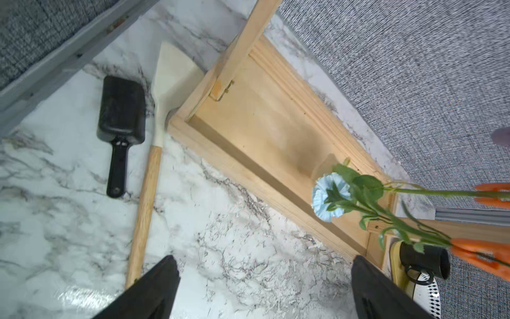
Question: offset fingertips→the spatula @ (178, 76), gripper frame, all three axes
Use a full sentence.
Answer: From the current fingertip position, the spatula @ (178, 76) is reached by moving 12.2 centimeters left, 7.5 centimeters up and 22.6 centimeters forward.

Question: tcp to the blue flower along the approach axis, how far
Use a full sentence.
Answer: Depth-wise, along the approach, the blue flower lies in front of the fingers by 17.4 centimeters.

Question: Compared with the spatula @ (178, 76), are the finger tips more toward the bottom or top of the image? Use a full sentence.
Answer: The finger tips are nearer the bottom of the image than the spatula @ (178, 76).

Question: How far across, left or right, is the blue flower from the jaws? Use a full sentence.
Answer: The off-center distance of the blue flower from the gripper centerline is 10.1 centimeters right.

